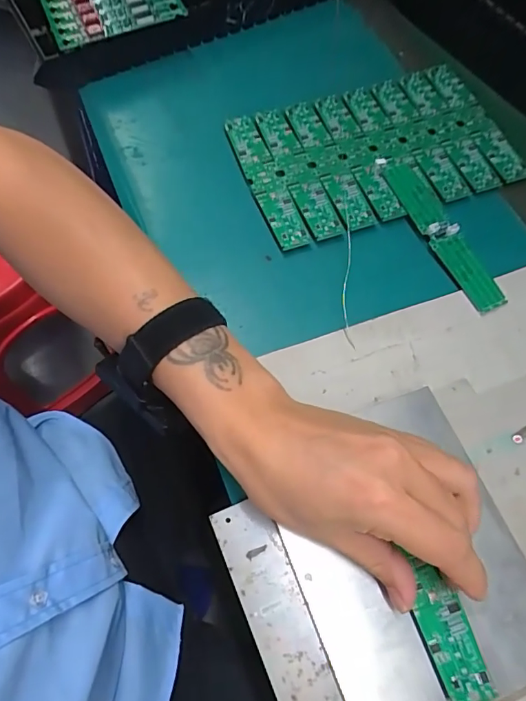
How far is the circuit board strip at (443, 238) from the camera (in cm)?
36.3
